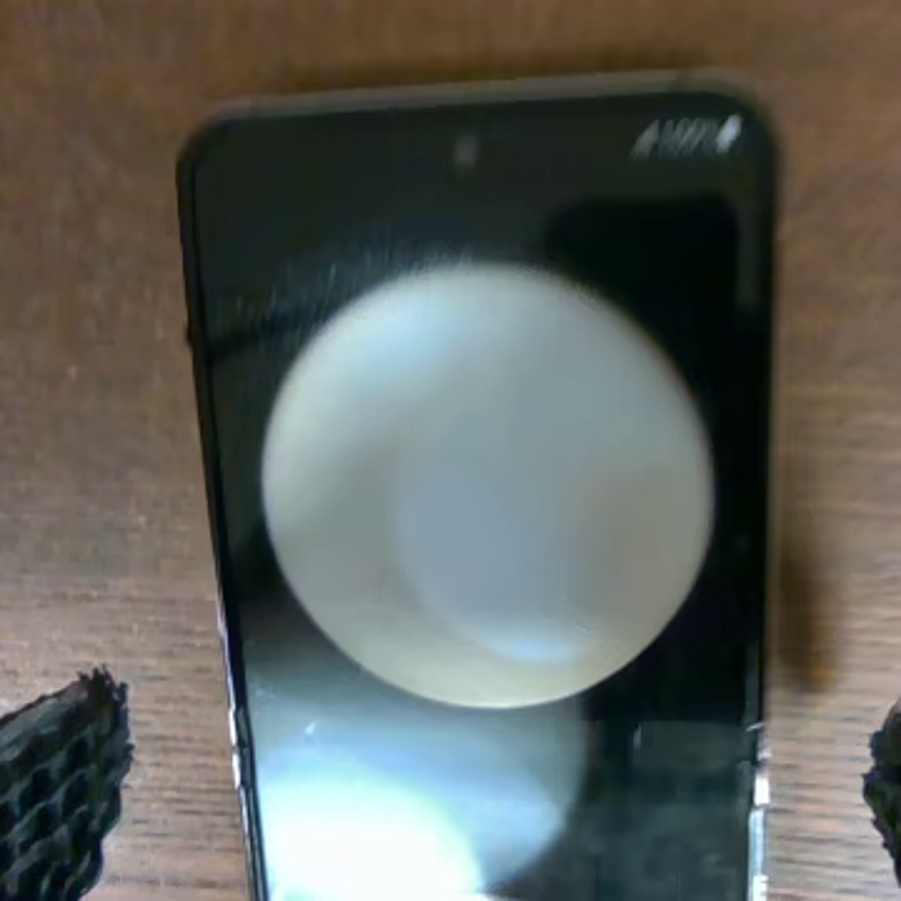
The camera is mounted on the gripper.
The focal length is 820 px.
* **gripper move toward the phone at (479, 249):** 0.004m left; 0.051m up; 0.027m forward
